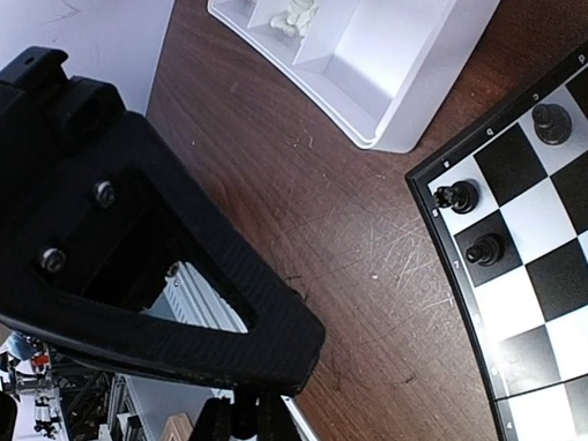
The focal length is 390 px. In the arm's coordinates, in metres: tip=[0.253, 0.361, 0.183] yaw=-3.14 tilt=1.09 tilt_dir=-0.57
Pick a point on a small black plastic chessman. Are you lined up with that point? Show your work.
Small black plastic chessman: at (460, 196)
Where the gripper would land if lowered straight down: (488, 318)
Gap right in the image ≈ -0.010 m
Gap up in the image ≈ 0.064 m
Image right, in the arm's axes = (cos(yaw), sin(yaw)) = (cos(-3.14), sin(-3.14)) = (-1.000, -0.002)
Image up, in the arm's axes = (-sin(yaw), cos(yaw)) = (0.002, -1.000)
Move = gap right · image right + gap up · image up = -0.010 · (-1.000, -0.002) + 0.064 · (0.002, -1.000) = (0.010, -0.064) m
New position = tip + move = (0.253, 0.361) + (0.010, -0.064) = (0.263, 0.297) m
Length of the move = √(0.010² + (-0.064)²) = 0.065 m
Lined up (within 0.02 m)? 0.065 ≥ 0.02, so no
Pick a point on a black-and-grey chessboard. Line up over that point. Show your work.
Black-and-grey chessboard: at (529, 303)
Where the gripper would land if lowered straight down: (488, 318)
Gap right in the image ≈ 0.023 m
Gap up in the image ≈ 0.009 m
Image right, in the arm's axes = (cos(yaw), sin(yaw)) = (cos(-3.14), sin(-3.14)) = (-1.000, -0.002)
Image up, in the arm's axes = (-sin(yaw), cos(yaw)) = (0.002, -1.000)
Move = gap right · image right + gap up · image up = 0.023 · (-1.000, -0.002) + 0.009 · (0.002, -1.000) = (-0.023, -0.009) m
New position = tip + move = (0.253, 0.361) + (-0.023, -0.009) = (0.230, 0.352) m
Length of the move = √((-0.023)² + (-0.009)²) = 0.025 m
Lined up before the move (within 0.02 m)? 0.025 ≥ 0.02, so no
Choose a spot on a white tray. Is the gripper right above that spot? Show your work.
White tray: at (409, 0)
Where the gripper would land if lowered straight down: (488, 318)
Gap right in the image ≈ -0.034 m
Gap up in the image ≈ 0.199 m
Image right, in the arm's axes = (cos(yaw), sin(yaw)) = (cos(-3.14), sin(-3.14)) = (-1.000, -0.002)
Image up, in the arm's axes = (-sin(yaw), cos(yaw)) = (0.002, -1.000)
Move = gap right · image right + gap up · image up = -0.034 · (-1.000, -0.002) + 0.199 · (0.002, -1.000) = (0.034, -0.199) m
New position = tip + move = (0.253, 0.361) + (0.034, -0.199) = (0.287, 0.162) m
Length of the move = √(0.034² + (-0.199)²) = 0.202 m
Lined up (within 0.02 m)? 0.202 ≥ 0.02, so no
